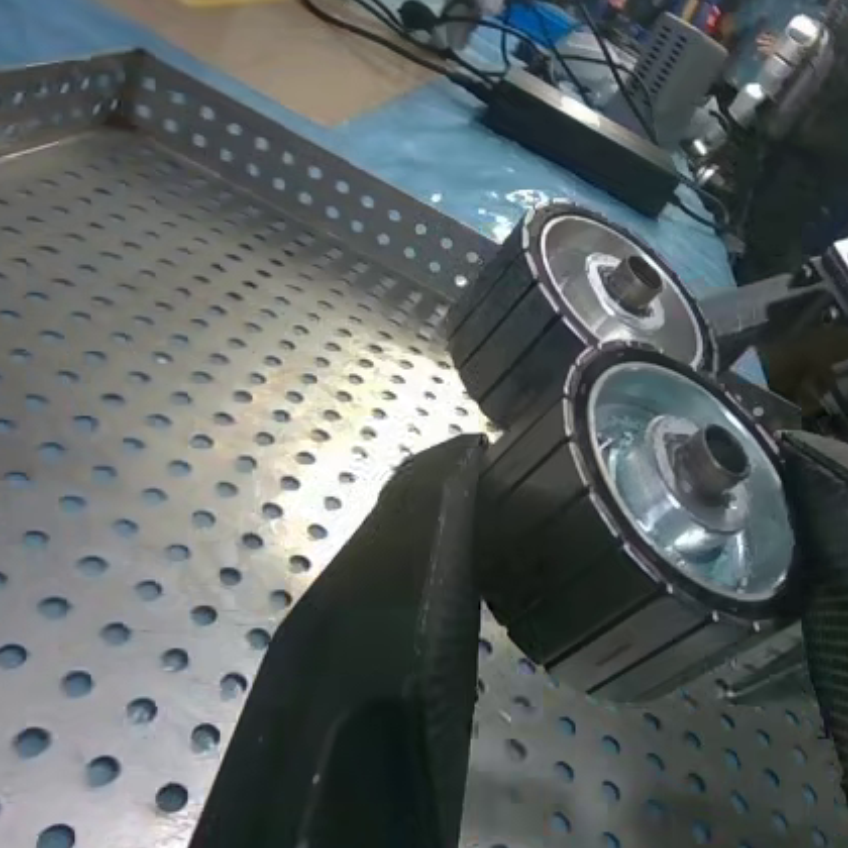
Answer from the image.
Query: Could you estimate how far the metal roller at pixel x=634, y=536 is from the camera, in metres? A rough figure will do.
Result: 0.08 metres
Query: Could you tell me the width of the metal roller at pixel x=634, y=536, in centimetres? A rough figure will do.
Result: 4 centimetres
